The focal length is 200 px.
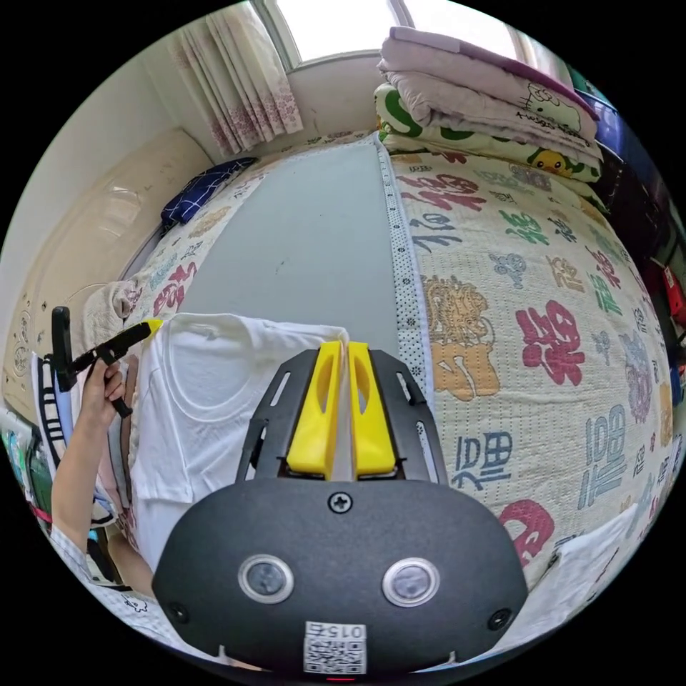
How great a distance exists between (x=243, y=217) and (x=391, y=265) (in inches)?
23.90

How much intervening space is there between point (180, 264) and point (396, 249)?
81.1 cm

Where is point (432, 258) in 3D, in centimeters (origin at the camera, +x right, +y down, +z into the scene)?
(17.3, -17.6, 34.7)

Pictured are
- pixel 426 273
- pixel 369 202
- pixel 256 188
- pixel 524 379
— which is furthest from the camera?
pixel 256 188

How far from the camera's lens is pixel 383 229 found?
0.392 m

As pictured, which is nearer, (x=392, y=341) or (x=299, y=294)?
(x=392, y=341)

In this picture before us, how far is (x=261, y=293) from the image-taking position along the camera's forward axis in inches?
15.39

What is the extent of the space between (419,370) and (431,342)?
0.051 m

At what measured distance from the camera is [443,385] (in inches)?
10.47

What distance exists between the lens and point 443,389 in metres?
0.264

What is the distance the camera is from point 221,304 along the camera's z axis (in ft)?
1.352

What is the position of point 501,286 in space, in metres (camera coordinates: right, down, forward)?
(0.291, -0.116, 0.294)

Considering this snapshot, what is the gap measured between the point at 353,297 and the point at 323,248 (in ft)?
0.518

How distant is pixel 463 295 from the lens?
0.306 metres

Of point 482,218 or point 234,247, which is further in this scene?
point 234,247

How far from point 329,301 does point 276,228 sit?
13.22 inches

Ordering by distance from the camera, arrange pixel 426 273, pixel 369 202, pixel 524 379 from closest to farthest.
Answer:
pixel 524 379, pixel 426 273, pixel 369 202

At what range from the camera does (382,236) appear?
15.08 inches

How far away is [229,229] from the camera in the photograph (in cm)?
57.8

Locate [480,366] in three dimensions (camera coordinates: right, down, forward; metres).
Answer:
(0.205, 0.026, 0.261)

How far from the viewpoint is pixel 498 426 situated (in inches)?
8.87

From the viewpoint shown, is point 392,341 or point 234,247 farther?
point 234,247

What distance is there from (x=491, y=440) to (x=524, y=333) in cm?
18.6
